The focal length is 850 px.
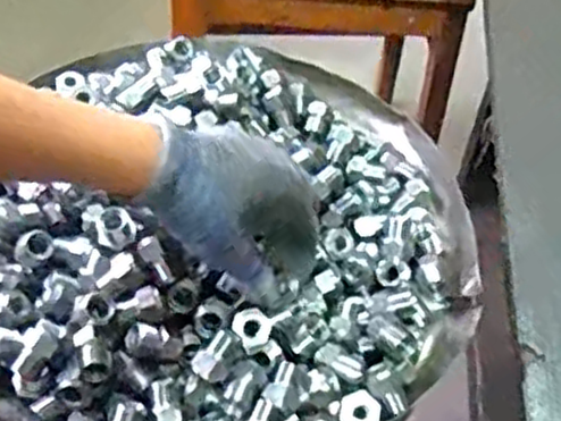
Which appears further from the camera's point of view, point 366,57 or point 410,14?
point 366,57

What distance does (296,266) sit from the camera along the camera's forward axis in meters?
0.493

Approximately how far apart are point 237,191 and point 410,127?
30.8 centimetres

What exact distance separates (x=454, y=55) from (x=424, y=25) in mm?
53

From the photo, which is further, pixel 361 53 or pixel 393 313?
pixel 361 53

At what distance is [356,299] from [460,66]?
1.927ft

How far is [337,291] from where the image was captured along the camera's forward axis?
568 millimetres

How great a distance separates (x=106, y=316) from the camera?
485 millimetres

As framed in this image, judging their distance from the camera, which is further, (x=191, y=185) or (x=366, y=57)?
(x=366, y=57)

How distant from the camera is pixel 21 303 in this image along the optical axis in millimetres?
510

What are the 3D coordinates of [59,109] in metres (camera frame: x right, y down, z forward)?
(-0.102, -0.047, 0.390)

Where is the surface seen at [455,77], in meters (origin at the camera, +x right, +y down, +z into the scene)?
(0.220, -0.166, 1.078)

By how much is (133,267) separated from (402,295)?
0.182 meters

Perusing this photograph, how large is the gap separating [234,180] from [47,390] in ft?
0.593

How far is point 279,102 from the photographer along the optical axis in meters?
0.635

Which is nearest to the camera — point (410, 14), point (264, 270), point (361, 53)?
point (264, 270)

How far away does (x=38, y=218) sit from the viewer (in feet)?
1.779

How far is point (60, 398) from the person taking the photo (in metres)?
0.478

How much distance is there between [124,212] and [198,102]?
0.125 meters

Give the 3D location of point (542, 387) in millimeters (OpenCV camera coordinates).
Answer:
(153, 104, 497)

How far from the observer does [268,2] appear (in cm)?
106.3

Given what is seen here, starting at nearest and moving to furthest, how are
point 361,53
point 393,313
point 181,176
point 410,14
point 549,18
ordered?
point 181,176, point 393,313, point 549,18, point 410,14, point 361,53

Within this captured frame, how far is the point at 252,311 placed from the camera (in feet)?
1.647
